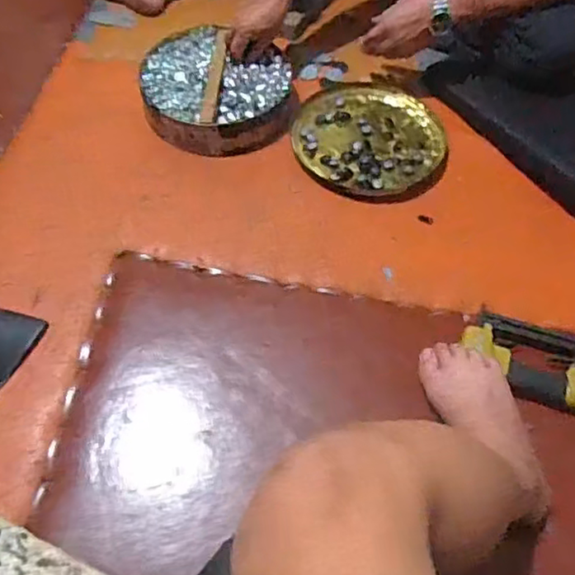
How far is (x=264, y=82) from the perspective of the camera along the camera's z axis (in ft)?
3.409

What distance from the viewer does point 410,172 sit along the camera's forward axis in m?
1.002

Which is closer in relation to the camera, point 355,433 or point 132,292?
point 355,433

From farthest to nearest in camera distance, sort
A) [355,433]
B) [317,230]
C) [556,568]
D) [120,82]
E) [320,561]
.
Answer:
[120,82] > [317,230] > [556,568] > [355,433] > [320,561]

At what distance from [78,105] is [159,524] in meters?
0.695

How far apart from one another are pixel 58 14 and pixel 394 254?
0.864 m

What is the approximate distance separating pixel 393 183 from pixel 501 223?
181 millimetres

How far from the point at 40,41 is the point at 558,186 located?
101.1cm

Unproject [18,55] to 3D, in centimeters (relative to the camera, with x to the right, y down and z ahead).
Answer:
(-52.3, -45.1, 120.8)

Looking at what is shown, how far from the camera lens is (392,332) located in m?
0.858

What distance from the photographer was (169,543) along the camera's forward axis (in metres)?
0.703

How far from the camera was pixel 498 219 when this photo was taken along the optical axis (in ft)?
3.166

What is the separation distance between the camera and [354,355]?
82.8 centimetres

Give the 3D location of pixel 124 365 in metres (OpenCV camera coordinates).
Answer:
(-0.213, 0.103, 0.814)

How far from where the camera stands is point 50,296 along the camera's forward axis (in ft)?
2.804

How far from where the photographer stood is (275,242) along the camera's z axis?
3.019 ft

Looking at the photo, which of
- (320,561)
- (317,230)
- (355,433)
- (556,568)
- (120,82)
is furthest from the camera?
(120,82)

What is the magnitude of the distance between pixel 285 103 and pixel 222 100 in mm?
107

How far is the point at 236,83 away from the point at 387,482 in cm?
80.8

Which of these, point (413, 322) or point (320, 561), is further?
point (413, 322)

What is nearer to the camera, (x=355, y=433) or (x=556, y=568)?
(x=355, y=433)

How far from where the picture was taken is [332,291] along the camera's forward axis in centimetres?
90.0

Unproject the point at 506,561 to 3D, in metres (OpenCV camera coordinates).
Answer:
(0.246, 0.307, 0.686)
